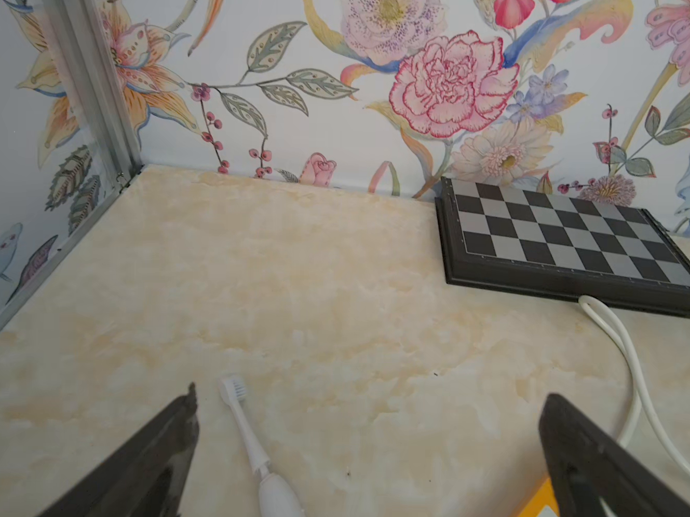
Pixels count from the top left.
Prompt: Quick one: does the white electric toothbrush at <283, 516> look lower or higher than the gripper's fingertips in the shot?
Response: Lower.

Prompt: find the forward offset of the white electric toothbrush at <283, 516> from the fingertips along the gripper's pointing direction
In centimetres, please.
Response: 5.5 cm.

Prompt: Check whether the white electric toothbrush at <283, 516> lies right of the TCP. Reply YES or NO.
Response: NO.

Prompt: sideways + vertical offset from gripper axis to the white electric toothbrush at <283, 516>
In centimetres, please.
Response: Left by 5.5 cm, down by 16.9 cm.

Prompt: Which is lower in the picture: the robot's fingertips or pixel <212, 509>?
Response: Pixel <212, 509>.

